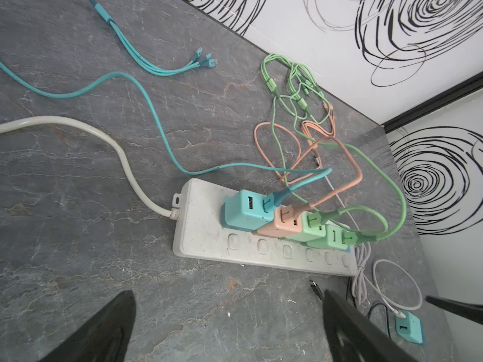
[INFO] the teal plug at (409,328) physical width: 4.6cm
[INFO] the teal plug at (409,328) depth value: 37.2cm
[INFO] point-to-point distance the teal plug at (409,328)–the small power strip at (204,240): 43.9cm
